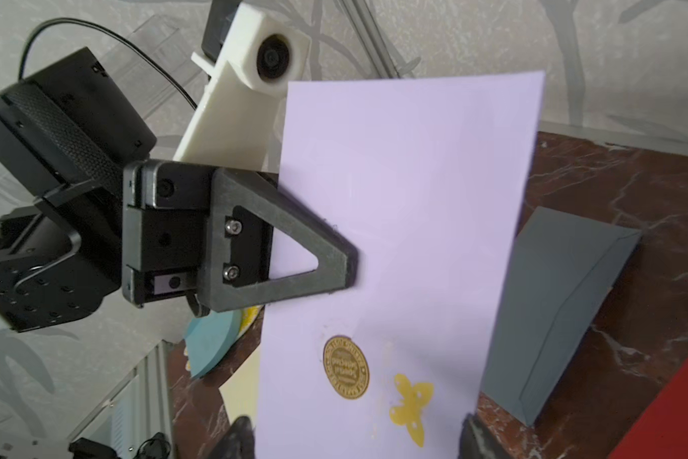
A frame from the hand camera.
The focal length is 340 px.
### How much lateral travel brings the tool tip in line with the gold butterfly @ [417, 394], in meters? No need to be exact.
Right by 0.02 m

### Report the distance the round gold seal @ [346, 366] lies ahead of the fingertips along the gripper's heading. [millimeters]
About 44 mm

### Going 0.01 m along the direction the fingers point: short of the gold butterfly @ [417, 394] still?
Yes

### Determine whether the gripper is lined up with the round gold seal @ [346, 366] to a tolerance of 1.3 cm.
No

